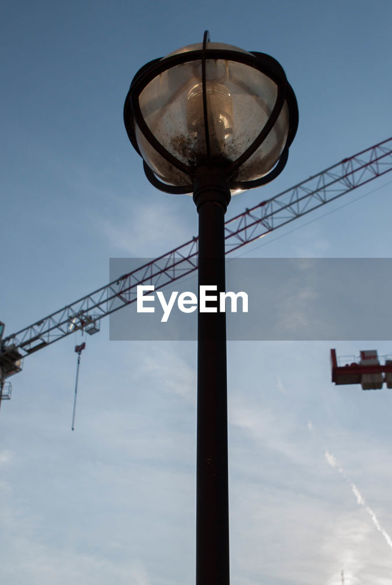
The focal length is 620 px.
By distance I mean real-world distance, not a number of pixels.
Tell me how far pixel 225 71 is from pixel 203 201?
559 mm

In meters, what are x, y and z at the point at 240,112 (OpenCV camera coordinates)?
(0.19, -0.78, 2.72)

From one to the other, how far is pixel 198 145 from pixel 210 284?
64 cm

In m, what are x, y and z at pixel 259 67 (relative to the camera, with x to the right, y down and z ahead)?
(0.27, -0.96, 2.67)

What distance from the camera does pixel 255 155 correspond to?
2785mm

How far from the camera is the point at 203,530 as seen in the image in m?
2.15

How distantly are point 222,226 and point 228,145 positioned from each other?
360 millimetres

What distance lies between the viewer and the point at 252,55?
265 centimetres

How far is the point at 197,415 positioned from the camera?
7.77 ft

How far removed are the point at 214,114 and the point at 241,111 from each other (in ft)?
0.40

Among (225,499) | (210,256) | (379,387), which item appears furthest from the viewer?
(379,387)

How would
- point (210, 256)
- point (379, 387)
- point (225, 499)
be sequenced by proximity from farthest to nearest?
1. point (379, 387)
2. point (210, 256)
3. point (225, 499)

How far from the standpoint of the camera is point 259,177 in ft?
9.60

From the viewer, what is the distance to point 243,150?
9.11ft

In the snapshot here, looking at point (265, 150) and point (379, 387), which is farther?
point (379, 387)

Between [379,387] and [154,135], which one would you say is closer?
[154,135]

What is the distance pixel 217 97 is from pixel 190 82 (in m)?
0.14

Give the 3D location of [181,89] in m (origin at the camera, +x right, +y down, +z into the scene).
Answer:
(-0.06, -0.88, 2.73)

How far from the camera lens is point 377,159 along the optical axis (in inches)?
1832

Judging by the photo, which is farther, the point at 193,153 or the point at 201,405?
the point at 193,153

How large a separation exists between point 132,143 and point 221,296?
93 centimetres

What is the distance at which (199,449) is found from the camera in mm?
2298

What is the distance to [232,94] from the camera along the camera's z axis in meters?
2.71
